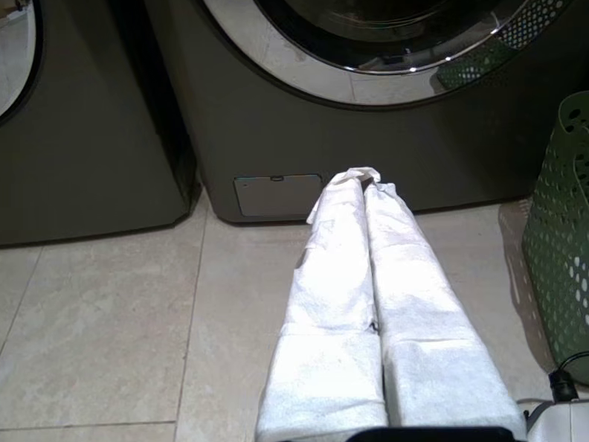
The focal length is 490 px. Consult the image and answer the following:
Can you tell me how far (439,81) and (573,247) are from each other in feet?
1.013

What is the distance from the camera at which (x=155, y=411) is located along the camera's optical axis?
31.11 inches

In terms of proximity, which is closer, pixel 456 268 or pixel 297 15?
pixel 297 15

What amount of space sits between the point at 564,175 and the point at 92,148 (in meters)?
0.746

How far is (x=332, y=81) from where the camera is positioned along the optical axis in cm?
70.9

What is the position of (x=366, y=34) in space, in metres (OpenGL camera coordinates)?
(0.101, 0.263, -0.674)

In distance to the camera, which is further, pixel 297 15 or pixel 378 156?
pixel 378 156

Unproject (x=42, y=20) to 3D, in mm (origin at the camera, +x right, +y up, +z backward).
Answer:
(-333, 265, -649)

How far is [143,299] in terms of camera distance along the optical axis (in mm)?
925

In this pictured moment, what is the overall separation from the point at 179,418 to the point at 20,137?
51.9 cm

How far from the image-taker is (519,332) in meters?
0.810

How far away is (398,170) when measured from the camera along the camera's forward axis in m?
0.879

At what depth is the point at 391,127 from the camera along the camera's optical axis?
796 millimetres

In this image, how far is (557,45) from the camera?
0.704 m

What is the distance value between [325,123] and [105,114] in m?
0.348

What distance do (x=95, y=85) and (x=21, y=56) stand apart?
100mm

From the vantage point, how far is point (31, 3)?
0.628 m

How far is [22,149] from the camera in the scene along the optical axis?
81.8 centimetres

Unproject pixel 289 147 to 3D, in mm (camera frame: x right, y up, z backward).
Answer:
(-8, 125, -824)

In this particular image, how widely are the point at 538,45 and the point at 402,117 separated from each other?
8.83 inches

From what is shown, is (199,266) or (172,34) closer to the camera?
(172,34)
